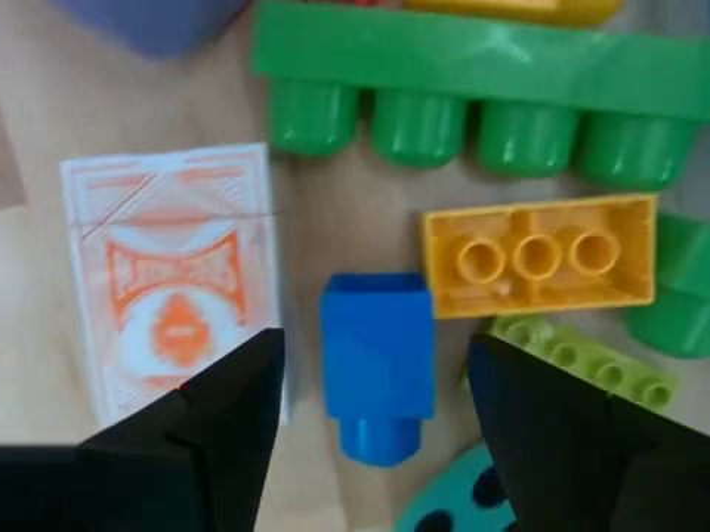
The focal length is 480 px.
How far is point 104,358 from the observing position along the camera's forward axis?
155mm

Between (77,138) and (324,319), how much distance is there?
109 mm

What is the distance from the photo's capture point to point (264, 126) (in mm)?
160

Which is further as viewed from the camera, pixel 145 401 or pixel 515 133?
pixel 145 401

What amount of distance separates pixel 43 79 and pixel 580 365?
0.204m

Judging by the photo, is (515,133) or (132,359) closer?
(515,133)

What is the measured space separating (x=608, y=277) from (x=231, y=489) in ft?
0.410

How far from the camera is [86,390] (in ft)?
0.580

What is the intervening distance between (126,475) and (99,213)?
128mm

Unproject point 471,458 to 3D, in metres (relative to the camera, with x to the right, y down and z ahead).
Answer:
(0.040, 0.066, 0.167)

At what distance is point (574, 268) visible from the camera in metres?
0.143

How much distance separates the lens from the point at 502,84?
12.7 centimetres

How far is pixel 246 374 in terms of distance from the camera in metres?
0.080

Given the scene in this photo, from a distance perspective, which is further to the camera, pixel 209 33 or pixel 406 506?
pixel 406 506

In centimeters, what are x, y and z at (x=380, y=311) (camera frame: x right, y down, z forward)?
(0.7, 1.3, 13.7)

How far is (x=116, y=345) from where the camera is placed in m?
0.155

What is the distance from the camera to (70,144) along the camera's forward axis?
16.3 cm

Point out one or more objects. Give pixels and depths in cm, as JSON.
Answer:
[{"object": "orange brick", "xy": [539, 256], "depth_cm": 14.5}, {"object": "long green brick", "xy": [502, 89], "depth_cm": 12.7}, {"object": "white card pack", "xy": [176, 288], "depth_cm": 15.1}, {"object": "small blue brick", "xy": [379, 364], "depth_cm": 14.0}]
